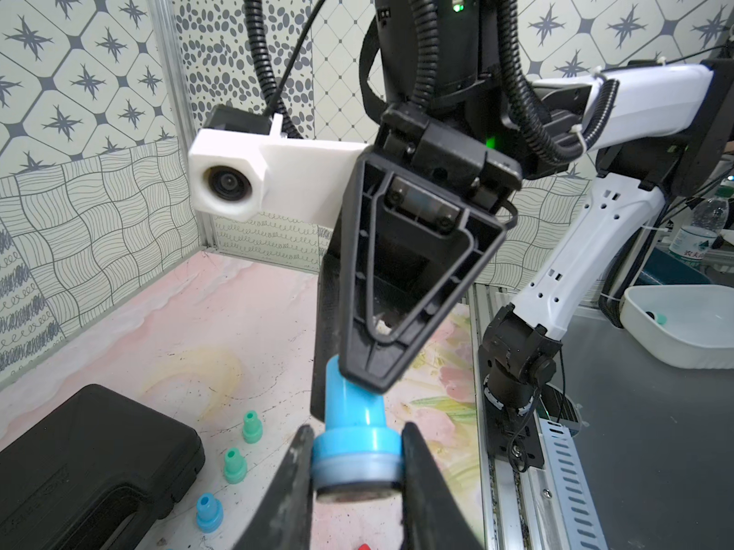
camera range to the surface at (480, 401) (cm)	49.7
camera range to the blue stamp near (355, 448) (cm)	7.8
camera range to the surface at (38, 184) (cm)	48.8
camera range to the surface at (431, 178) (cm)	12.9
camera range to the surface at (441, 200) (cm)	12.2
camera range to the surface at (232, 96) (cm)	69.1
